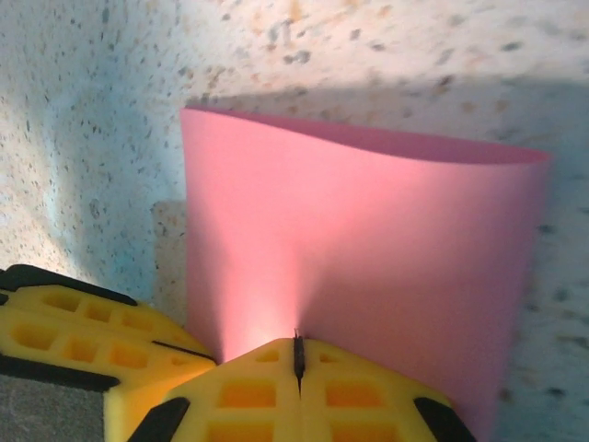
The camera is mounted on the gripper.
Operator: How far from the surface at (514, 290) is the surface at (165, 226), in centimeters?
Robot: about 10.1 cm
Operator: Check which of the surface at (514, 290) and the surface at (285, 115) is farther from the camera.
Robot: the surface at (285, 115)
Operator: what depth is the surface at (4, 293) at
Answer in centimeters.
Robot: about 10.0 cm
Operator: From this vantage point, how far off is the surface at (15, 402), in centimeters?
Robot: about 7.6 cm
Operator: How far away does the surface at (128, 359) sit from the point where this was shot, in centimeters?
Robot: about 10.1 cm
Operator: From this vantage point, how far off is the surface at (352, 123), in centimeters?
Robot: about 7.5 cm
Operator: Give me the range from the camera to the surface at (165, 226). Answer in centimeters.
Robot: about 12.1 cm
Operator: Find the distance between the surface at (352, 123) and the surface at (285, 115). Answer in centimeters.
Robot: about 1.7 cm
